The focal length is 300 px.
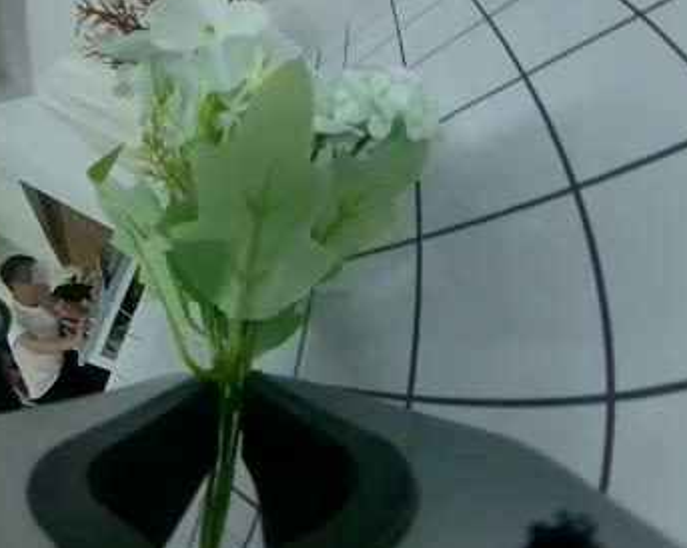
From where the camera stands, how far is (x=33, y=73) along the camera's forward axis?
414mm

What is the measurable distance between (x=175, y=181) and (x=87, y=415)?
7.4 cm

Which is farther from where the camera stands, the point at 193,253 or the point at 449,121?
the point at 449,121

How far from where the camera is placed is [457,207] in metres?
0.139

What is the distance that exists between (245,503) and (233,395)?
9.8 cm

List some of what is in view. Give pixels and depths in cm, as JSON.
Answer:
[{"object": "flowers", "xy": [249, 161], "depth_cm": 7.6}]

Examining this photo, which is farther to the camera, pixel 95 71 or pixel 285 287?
pixel 95 71

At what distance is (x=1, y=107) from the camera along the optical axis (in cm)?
41.9

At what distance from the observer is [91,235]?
6.033 ft

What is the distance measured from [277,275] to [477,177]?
0.335 ft

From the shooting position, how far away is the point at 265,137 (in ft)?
0.248

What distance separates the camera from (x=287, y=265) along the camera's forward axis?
92 millimetres

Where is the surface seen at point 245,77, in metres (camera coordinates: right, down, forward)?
(-0.029, -0.066, 0.083)

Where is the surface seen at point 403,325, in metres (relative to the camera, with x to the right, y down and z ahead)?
(0.026, 0.022, 0.136)

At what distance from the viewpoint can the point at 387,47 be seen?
233mm

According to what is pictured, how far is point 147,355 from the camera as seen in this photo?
0.352 meters

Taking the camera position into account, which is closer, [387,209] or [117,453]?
[117,453]
